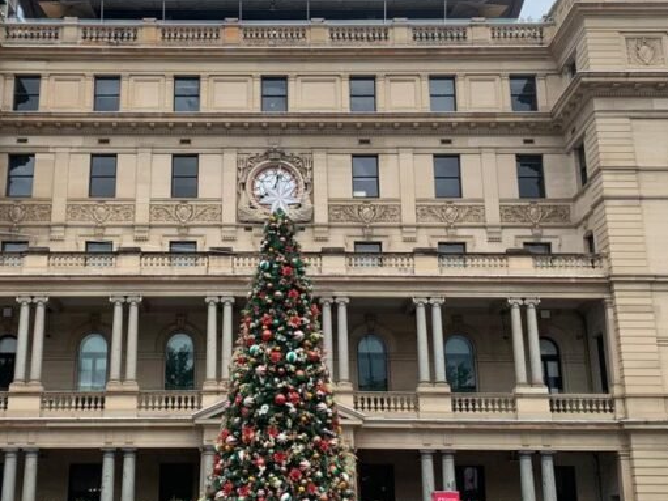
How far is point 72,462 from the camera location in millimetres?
37174

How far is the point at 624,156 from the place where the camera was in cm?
3771

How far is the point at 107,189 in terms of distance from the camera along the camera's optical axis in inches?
1564

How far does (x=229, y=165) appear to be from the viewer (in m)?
40.0

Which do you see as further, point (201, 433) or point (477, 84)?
point (477, 84)

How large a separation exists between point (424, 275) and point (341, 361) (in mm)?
4558

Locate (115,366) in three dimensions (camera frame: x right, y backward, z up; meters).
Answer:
(-8.14, -35.13, -4.33)

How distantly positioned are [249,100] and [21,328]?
13782 mm

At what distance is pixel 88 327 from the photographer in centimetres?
3829

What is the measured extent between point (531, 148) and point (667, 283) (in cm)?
822

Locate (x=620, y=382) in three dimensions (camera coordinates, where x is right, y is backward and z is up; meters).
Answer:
(10.30, -35.88, -4.74)

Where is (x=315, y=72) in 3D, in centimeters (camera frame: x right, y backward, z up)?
(-82, -4167, 783)

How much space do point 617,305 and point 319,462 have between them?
2117 cm

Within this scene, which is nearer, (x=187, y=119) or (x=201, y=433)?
(x=201, y=433)

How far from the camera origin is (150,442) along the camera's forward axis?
113 feet

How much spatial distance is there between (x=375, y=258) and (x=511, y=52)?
1197 cm

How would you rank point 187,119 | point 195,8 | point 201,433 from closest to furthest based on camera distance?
point 201,433 < point 187,119 < point 195,8

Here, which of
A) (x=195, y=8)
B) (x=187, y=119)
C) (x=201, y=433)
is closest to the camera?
(x=201, y=433)

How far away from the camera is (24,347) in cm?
3549

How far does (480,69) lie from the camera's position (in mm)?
42192

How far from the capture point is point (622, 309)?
3631 centimetres

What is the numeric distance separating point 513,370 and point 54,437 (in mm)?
18191

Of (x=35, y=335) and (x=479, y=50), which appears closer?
(x=35, y=335)
